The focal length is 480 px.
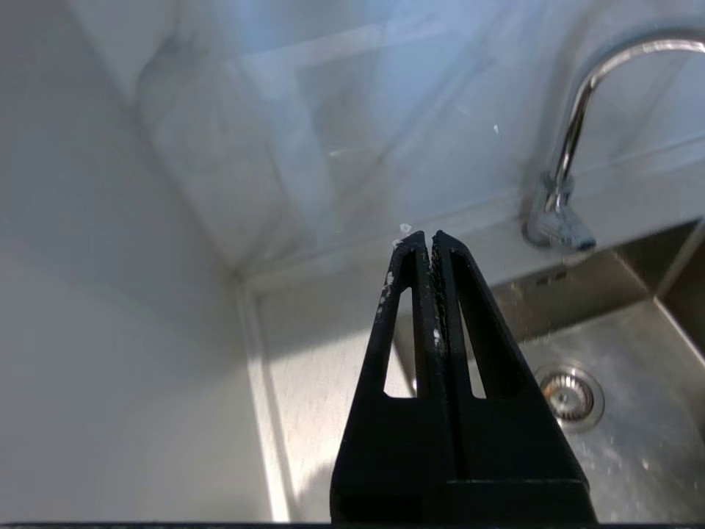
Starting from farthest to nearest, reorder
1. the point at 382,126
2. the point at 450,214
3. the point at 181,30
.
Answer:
the point at 450,214 > the point at 382,126 > the point at 181,30

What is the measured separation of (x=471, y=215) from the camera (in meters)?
0.605

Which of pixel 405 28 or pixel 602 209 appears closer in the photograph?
pixel 405 28

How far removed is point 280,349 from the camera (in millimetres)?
550

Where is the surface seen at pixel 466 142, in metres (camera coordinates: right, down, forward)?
(0.124, -0.132, 0.513)

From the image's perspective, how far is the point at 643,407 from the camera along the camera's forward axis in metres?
0.689

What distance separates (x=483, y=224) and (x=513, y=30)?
10.05 inches

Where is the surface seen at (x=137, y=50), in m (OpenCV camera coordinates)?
(-0.154, -0.155, 0.360)

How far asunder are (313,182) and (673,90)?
17.83 inches

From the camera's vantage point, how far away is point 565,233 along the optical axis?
567mm

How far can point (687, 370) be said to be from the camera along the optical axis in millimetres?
702

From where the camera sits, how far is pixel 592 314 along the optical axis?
0.733 meters

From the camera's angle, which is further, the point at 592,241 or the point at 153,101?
the point at 592,241

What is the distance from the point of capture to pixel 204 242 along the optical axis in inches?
19.39

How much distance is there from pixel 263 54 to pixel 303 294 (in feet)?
0.957

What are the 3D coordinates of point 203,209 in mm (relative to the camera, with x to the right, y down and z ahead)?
(-144, -54, 479)

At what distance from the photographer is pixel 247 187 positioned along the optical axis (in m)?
0.473

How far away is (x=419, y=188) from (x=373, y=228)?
0.240ft

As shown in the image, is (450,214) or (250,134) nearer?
(250,134)

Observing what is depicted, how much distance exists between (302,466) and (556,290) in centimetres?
41.0

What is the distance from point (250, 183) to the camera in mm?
471

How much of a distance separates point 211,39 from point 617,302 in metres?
0.676

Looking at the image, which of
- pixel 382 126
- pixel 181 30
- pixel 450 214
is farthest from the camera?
pixel 450 214
